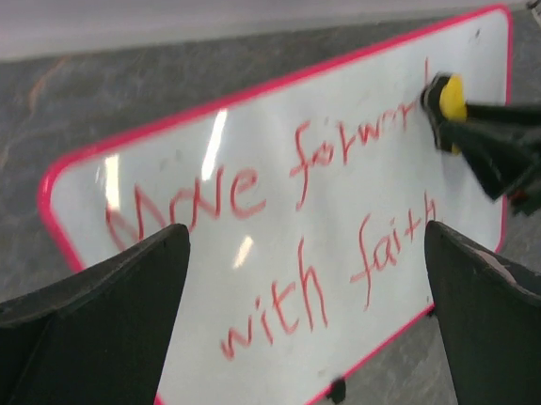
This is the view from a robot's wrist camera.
Ignoring sideways offset, the whiteboard at [302, 177] is ahead of the fingertips along the tool axis by 4.3 inches.
